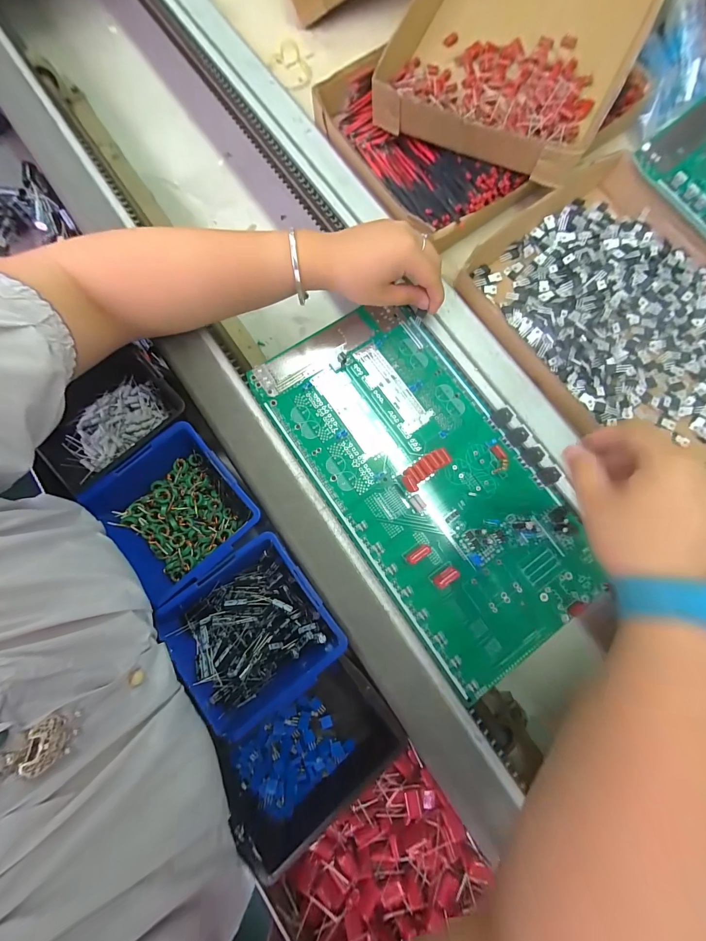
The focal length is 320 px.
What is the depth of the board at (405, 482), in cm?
30.4
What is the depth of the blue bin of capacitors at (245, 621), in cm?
28.3
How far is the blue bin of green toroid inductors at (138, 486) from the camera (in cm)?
30.3
